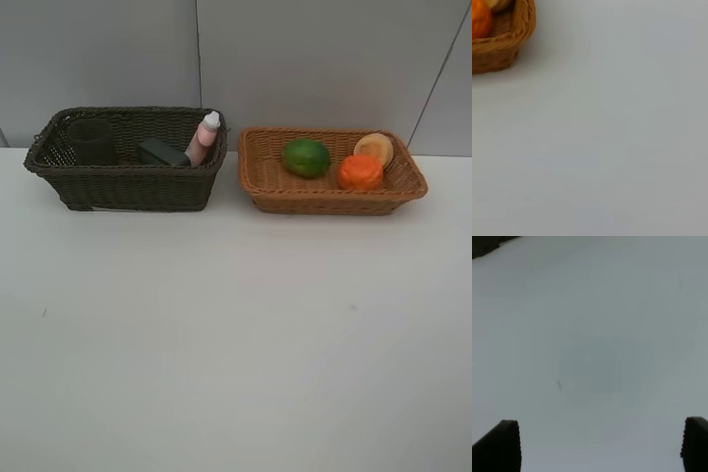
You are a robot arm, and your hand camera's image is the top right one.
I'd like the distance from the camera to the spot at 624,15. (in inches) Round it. Approximately 24 in.
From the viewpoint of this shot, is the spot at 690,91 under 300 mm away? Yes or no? no
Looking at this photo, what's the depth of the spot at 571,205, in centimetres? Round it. It's roughly 42 cm from the lens.
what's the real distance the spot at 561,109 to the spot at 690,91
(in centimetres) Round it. Somewhere around 15 cm.
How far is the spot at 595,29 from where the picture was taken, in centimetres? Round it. Somewhere near 59 cm.
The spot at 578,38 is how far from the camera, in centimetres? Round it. Approximately 58 cm.
